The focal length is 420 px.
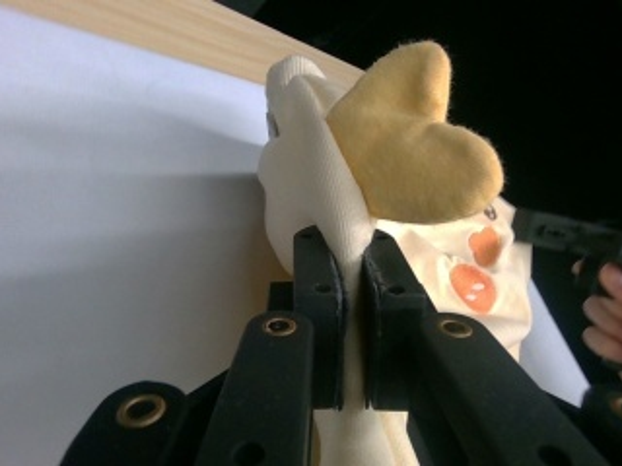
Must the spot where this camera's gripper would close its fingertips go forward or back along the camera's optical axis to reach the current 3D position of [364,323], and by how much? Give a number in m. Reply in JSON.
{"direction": "back", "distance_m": 0.025}

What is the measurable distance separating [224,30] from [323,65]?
0.134m

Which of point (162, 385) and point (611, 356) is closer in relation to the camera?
point (162, 385)

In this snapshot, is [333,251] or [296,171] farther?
[296,171]

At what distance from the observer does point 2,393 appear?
0.111 meters

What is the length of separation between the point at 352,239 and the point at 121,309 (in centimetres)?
9.2

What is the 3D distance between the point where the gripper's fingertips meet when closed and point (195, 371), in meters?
0.078

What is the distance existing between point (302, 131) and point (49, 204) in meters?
0.091

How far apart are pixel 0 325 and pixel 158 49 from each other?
18.8 centimetres

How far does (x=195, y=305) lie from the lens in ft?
0.544

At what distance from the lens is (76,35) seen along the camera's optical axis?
0.181 metres

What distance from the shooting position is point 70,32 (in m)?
0.180

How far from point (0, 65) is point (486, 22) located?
1191 mm

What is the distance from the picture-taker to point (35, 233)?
134 mm

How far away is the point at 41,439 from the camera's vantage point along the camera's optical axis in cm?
11.3

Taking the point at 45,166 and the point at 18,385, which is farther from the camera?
the point at 45,166

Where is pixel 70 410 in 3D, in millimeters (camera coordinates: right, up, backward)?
(-70, -52, -121)

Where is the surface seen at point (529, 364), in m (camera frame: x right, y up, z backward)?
(0.209, -0.126, -0.406)

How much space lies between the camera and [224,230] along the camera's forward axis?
0.641 ft

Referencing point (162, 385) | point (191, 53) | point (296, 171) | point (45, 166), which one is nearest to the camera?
point (162, 385)

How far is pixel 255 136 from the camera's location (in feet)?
0.806

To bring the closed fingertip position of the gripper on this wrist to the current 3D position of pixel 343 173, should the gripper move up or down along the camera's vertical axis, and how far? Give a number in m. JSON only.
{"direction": "up", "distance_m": 0.023}

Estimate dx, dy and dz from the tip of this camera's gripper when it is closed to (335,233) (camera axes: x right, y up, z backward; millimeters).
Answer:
(-2, 7, 15)

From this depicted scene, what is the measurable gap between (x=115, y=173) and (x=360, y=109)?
0.105 meters

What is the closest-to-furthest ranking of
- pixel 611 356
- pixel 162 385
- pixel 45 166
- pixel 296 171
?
pixel 162 385 < pixel 296 171 < pixel 45 166 < pixel 611 356

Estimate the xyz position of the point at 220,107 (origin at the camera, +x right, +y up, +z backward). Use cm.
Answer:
(-5.0, 7.0, -23.4)

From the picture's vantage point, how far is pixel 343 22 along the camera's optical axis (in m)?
1.400
